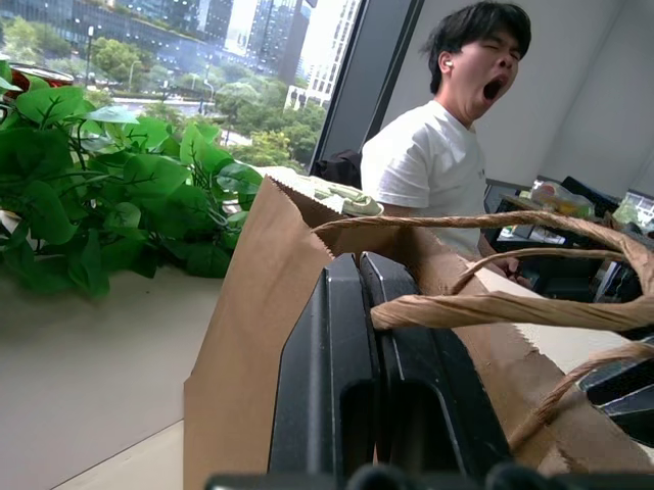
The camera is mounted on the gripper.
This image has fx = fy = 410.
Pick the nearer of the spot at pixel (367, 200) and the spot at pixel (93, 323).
the spot at pixel (93, 323)
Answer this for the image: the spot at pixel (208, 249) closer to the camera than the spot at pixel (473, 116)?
yes
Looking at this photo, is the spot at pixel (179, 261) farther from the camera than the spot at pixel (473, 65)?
no
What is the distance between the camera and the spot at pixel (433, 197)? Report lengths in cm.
97.6 centimetres
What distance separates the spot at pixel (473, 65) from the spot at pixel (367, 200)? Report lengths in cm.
42.8 centimetres
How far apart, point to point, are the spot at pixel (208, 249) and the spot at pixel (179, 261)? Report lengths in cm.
3.8 centimetres
